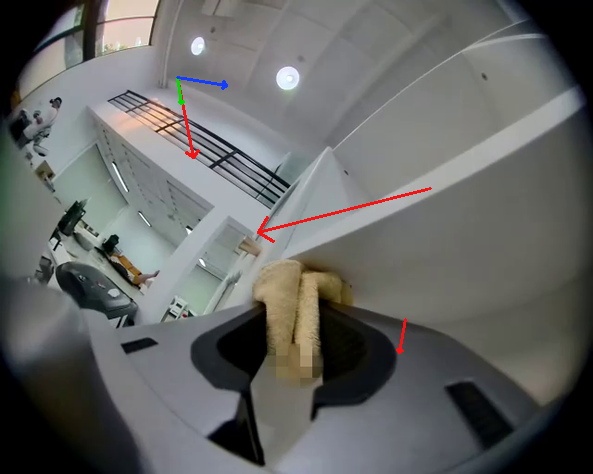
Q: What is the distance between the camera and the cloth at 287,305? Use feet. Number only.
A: 0.3
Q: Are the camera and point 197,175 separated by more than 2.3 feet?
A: yes
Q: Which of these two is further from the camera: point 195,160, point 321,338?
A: point 195,160
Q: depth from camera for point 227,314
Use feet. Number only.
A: 0.2
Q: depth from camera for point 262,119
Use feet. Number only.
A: 9.7
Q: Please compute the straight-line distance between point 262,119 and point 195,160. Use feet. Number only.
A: 7.7
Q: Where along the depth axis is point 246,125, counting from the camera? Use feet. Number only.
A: 9.7
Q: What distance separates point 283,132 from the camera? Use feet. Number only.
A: 10.3
